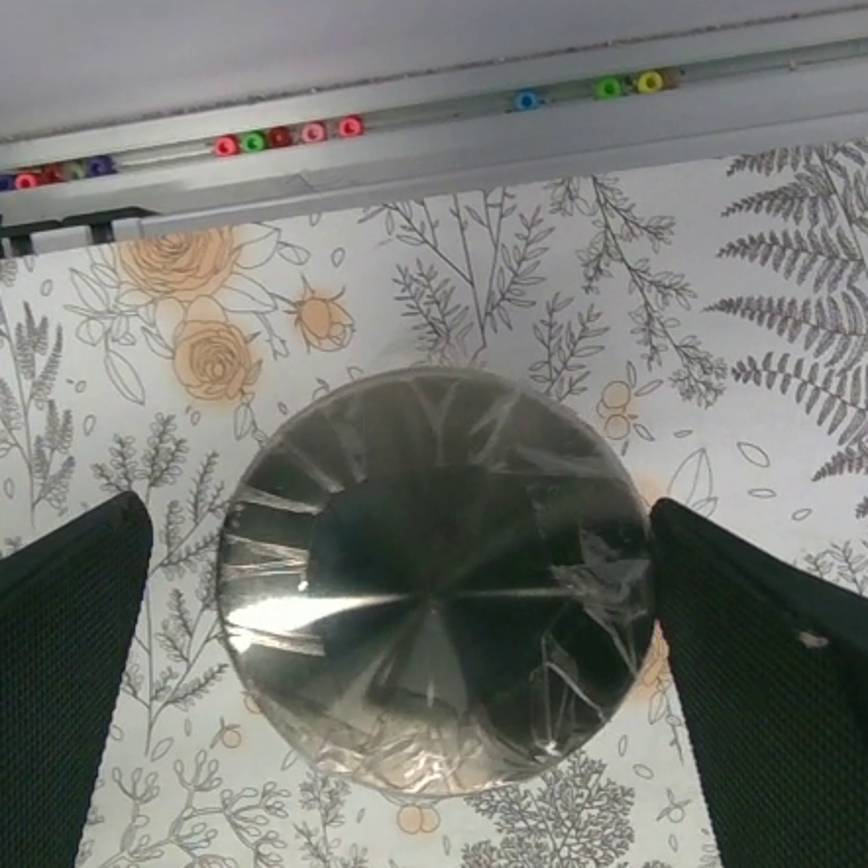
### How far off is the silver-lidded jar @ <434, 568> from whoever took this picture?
~5.0 inches

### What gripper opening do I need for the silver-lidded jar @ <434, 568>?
~2.6 inches

